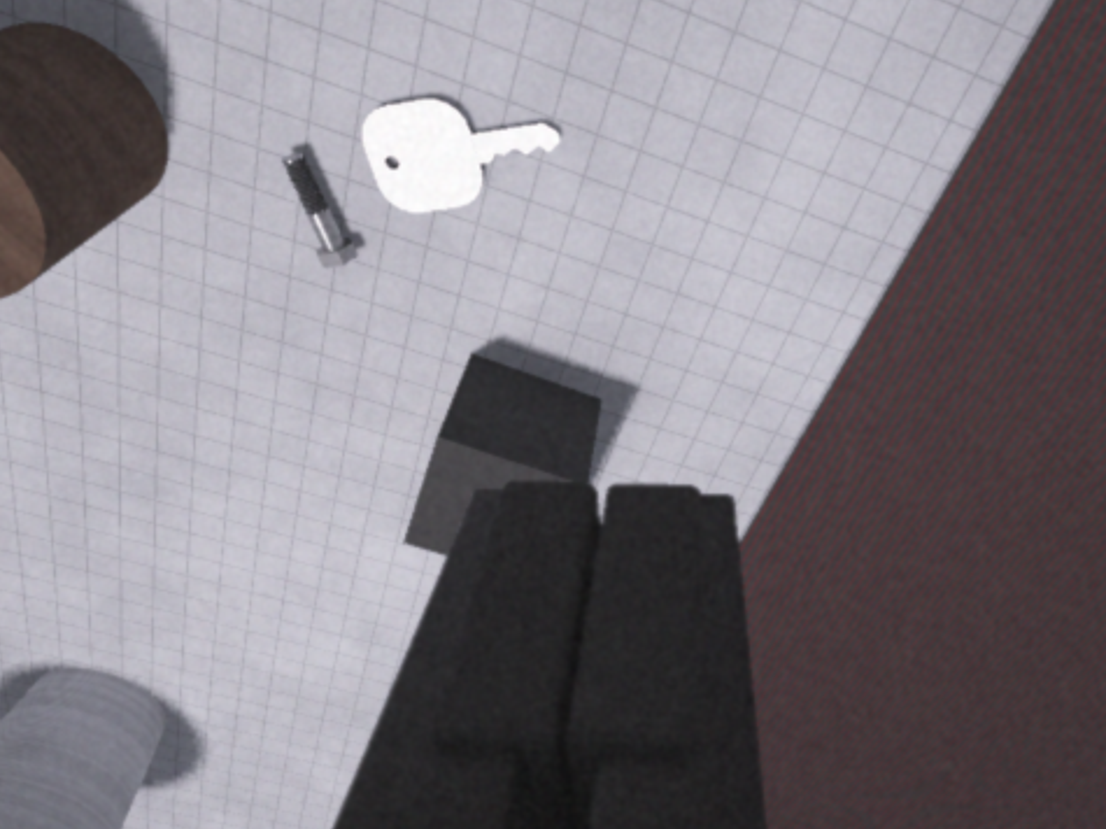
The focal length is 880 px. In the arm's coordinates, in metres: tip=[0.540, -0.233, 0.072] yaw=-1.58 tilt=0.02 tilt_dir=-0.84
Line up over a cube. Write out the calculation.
Cube: at (501, 443)
Spot straight below the gripper: (664, 98)
Error right in the picture: about -0.043 m
Error up in the picture: about -0.078 m
Picture right, in the arm's axes = (cos(yaw), sin(yaw)) = (cos(-1.58), sin(-1.58)) = (-0.009, -1.000)
Picture up, in the arm's axes = (-sin(yaw), cos(yaw)) = (1.000, -0.009)
Move = error right * picture right + error up * picture up = -0.043 * (-0.009, -1.000) + (-0.078) * (1.000, -0.009) = (-0.078, 0.044) m
New position = tip + move = (0.540, -0.233) + (-0.078, 0.044) = (0.462, -0.189) m
Length of the move = sqrt((-0.078)^2 + 0.044^2) = 0.090 m
Lined up already (within 0.02 m)? 0.090 >= 0.02, so no
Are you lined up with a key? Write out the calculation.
Key: at (438, 152)
Spot straight below the gripper: (664, 98)
Error right in the picture: about -0.056 m
Error up in the picture: about -0.012 m
Picture right, in the arm's axes = (cos(yaw), sin(yaw)) = (cos(-1.58), sin(-1.58)) = (-0.009, -1.000)
Picture up, in the arm's axes = (-sin(yaw), cos(yaw)) = (1.000, -0.009)
Move = error right * picture right + error up * picture up = -0.056 * (-0.009, -1.000) + (-0.012) * (1.000, -0.009) = (-0.011, 0.056) m
New position = tip + move = (0.540, -0.233) + (-0.011, 0.056) = (0.529, -0.177) m
Length of the move = sqrt((-0.011)^2 + 0.056^2) = 0.057 m
Lined up (within 0.02 m)? 0.057 >= 0.02, so no
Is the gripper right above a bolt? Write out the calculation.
Bolt: at (317, 213)
Spot straight below the gripper: (664, 98)
Error right in the picture: about -0.089 m
Error up in the picture: about -0.026 m
Picture right, in the arm's axes = (cos(yaw), sin(yaw)) = (cos(-1.58), sin(-1.58)) = (-0.009, -1.000)
Picture up, in the arm's axes = (-sin(yaw), cos(yaw)) = (1.000, -0.009)
Move = error right * picture right + error up * picture up = -0.089 * (-0.009, -1.000) + (-0.026) * (1.000, -0.009) = (-0.025, 0.089) m
New position = tip + move = (0.540, -0.233) + (-0.025, 0.089) = (0.515, -0.144) m
Length of the move = sqrt((-0.025)^2 + 0.089^2) = 0.092 m
Lined up (within 0.02 m)? 0.092 >= 0.02, so no
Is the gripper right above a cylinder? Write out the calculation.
Cylinder: at (31, 154)
Spot straight below the gripper: (664, 98)
Error right in the picture: about -0.126 m
Error up in the picture: about 0.003 m
Picture right, in the arm's axes = (cos(yaw), sin(yaw)) = (cos(-1.58), sin(-1.58)) = (-0.009, -1.000)
Picture up, in the arm's axes = (-sin(yaw), cos(yaw)) = (1.000, -0.009)
Move = error right * picture right + error up * picture up = -0.126 * (-0.009, -1.000) + 0.003 * (1.000, -0.009) = (0.004, 0.126) m
New position = tip + move = (0.540, -0.233) + (0.004, 0.126) = (0.544, -0.107) m
Length of the move = sqrt(0.004^2 + 0.126^2) = 0.126 m
Lined up (within 0.02 m)? 0.126 >= 0.02, so no
